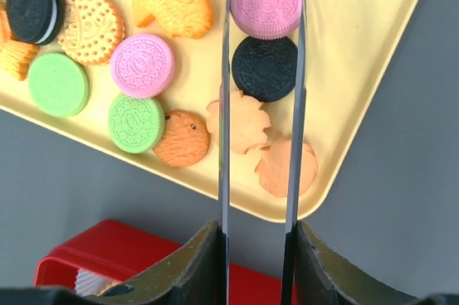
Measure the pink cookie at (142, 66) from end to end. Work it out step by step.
Physical span ≈ 4.4 cm
Edge pixels: (142, 34), (142, 98)
Span in pixels = 98 − 34 = 64 px
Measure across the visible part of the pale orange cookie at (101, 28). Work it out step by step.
Physical span ≈ 4.1 cm
Edge pixels: (64, 22), (124, 33)
Span in pixels = √((124 − 64)² + (33 − 22)²) = 61 px
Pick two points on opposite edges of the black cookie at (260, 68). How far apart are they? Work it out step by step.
Physical span ≈ 4.2 cm
Edge pixels: (231, 68), (295, 70)
Span in pixels = √((295 − 231)² + (70 − 68)²) = 64 px
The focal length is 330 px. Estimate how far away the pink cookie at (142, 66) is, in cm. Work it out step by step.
Depth = focal length × physical span / span in pixels = 330 × 4.4 / 64 = 22.7 cm
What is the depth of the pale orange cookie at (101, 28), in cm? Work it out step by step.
Depth = focal length × physical span / span in pixels = 330 × 4.1 / 61 = 22.2 cm
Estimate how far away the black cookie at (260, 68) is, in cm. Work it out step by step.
Depth = focal length × physical span / span in pixels = 330 × 4.2 / 64 = 21.7 cm
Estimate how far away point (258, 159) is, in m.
0.237
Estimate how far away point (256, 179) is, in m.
0.240
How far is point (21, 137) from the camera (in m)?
0.252
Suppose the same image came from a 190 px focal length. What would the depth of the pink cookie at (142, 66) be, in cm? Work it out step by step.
Depth = focal length × physical span / span in pixels = 190 × 4.4 / 64 = 13.1 cm
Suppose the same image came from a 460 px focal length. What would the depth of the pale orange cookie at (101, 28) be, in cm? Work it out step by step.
Depth = focal length × physical span / span in pixels = 460 × 4.1 / 61 = 30.9 cm
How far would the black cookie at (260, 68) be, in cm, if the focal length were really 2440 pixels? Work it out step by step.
Depth = focal length × physical span / span in pixels = 2440 × 4.2 / 64 = 160.1 cm
